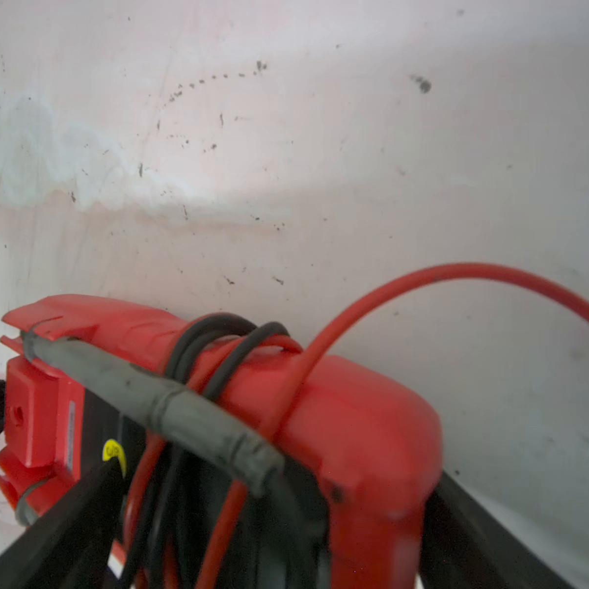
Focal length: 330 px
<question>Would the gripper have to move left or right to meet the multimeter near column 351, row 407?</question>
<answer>right</answer>
